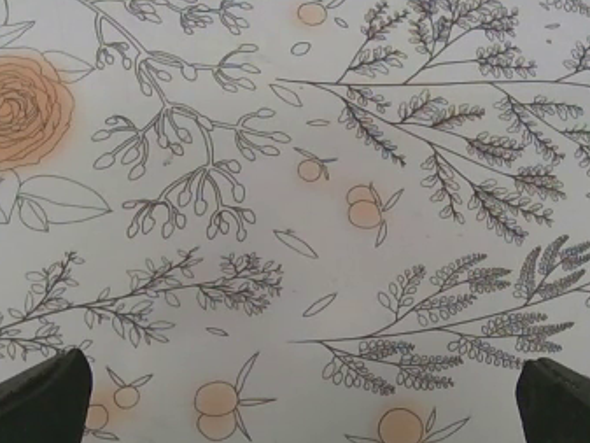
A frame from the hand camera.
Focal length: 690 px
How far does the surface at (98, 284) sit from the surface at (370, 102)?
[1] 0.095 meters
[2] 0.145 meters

[1] 0.095 meters

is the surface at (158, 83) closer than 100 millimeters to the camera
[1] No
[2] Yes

[1] No

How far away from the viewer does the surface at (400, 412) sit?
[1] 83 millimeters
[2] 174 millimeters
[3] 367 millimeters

[2] 174 millimeters

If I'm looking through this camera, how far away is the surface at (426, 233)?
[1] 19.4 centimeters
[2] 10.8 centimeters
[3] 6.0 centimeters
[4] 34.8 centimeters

[1] 19.4 centimeters

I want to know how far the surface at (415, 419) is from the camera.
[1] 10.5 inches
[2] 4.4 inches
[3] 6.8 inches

[3] 6.8 inches

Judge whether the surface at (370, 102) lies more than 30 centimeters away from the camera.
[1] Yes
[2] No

[2] No

